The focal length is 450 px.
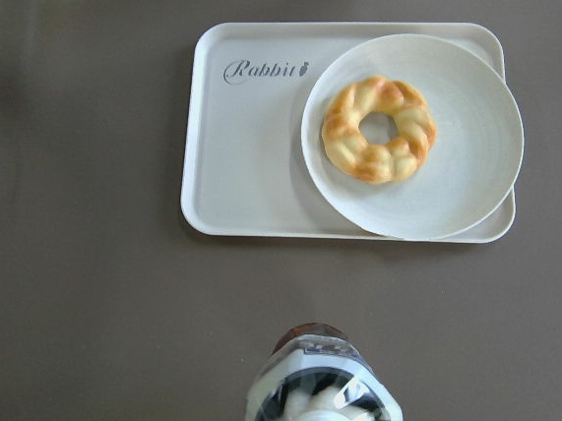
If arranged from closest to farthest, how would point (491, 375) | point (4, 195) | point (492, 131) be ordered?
point (491, 375) → point (492, 131) → point (4, 195)

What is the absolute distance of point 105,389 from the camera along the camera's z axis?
40.7cm

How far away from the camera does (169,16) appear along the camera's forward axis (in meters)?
0.49

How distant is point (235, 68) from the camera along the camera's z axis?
1.546 ft

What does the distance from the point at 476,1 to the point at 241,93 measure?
10.32 inches

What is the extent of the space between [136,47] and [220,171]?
0.557 feet

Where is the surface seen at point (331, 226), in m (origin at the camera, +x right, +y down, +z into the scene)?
(0.047, 0.015, 0.426)

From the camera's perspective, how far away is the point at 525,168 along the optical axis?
1.406ft

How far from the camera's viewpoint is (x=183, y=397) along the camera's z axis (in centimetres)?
40.1

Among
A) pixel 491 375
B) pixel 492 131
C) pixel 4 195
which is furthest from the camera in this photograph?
pixel 4 195

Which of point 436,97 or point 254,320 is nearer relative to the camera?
point 254,320

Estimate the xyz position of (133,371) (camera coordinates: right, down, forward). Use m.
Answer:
(-0.133, 0.145, 0.409)

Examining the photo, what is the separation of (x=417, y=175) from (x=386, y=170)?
41mm

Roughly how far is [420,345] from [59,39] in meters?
0.48

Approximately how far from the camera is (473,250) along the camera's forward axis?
415mm

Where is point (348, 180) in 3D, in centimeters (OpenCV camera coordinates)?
(6.4, -2.8, 43.1)

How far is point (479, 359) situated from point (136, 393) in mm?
303

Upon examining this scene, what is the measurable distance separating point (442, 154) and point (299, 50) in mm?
179

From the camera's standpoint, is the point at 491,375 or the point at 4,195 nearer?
the point at 491,375

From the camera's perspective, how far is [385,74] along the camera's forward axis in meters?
0.45

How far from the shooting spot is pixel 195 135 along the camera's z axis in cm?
45.3

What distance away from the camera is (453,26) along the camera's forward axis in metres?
0.46

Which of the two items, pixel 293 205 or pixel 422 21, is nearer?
pixel 293 205
